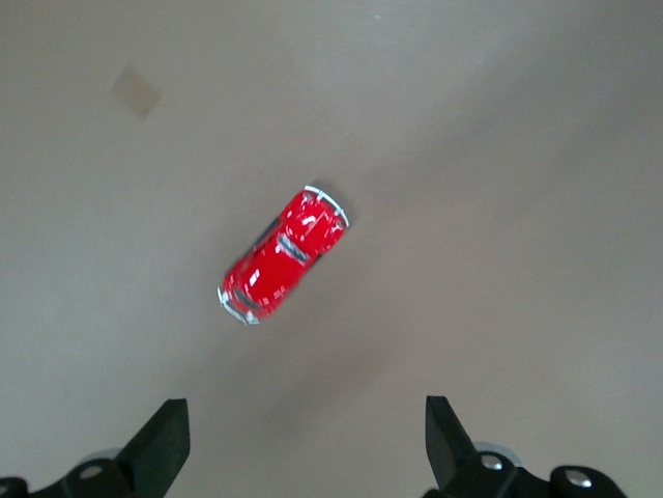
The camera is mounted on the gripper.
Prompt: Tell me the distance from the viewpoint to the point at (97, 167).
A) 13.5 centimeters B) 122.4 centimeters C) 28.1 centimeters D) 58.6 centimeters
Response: C

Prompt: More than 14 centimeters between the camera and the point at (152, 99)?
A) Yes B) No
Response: A

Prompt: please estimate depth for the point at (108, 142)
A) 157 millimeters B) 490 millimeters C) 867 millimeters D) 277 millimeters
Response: D

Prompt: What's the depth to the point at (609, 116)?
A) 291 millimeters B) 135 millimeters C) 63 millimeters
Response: A

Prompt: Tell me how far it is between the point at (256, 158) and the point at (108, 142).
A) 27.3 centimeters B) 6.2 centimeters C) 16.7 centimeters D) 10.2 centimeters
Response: D

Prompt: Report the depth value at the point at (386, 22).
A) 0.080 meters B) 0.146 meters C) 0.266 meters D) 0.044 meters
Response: C

